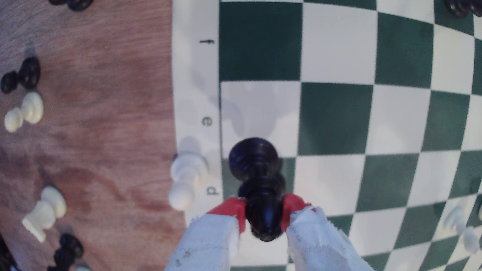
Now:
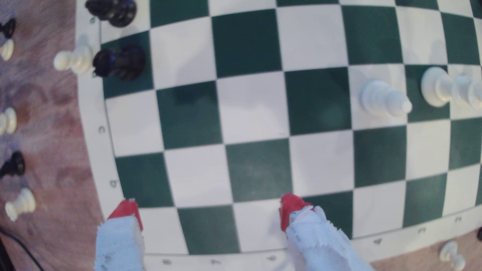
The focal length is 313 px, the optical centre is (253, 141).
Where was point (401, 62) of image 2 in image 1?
[477, 193]
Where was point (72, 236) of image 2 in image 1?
out of view
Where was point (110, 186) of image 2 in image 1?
out of view
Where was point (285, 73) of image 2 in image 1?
[408, 208]
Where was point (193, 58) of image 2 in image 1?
[341, 194]
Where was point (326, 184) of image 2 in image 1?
out of view
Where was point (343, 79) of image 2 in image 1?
[440, 210]
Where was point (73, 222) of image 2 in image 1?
out of view
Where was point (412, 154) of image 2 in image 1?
[456, 250]
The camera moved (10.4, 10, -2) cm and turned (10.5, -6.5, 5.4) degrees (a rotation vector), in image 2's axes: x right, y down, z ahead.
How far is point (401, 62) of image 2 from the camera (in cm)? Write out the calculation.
Same point in image 1: (477, 193)
Lens distortion: too large to triangulate
Estimated depth ≈ 16.2 cm
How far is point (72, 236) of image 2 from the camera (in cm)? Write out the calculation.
Same point in image 1: out of view, so can't triangulate
Estimated depth ≈ 20.1 cm
